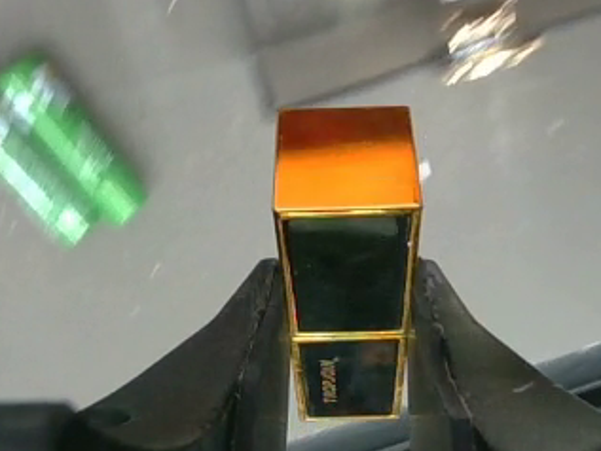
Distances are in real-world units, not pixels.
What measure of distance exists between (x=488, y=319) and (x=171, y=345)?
147 millimetres

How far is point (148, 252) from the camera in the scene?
1.024 feet

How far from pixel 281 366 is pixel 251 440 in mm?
30

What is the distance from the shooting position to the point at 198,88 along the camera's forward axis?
0.938ft

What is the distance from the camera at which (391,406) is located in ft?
0.530

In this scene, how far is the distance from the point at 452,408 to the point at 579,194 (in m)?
0.278

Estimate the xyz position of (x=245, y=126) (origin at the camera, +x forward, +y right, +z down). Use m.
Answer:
(0.295, -0.022, -0.040)

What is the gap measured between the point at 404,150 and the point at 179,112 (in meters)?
0.182

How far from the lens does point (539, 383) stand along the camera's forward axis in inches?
3.34

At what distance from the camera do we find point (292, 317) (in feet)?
0.452

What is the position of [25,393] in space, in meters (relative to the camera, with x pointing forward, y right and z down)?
(0.332, -0.119, 0.072)

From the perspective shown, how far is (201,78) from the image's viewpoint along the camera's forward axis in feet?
0.933

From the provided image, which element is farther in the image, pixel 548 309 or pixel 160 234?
pixel 548 309

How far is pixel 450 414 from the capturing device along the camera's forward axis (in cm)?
7.6

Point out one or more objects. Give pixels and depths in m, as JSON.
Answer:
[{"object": "black-gold flat case", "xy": [347, 237], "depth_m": 0.120}]

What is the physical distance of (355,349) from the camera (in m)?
0.144

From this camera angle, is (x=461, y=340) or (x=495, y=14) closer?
(x=461, y=340)

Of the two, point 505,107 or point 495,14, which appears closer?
point 495,14
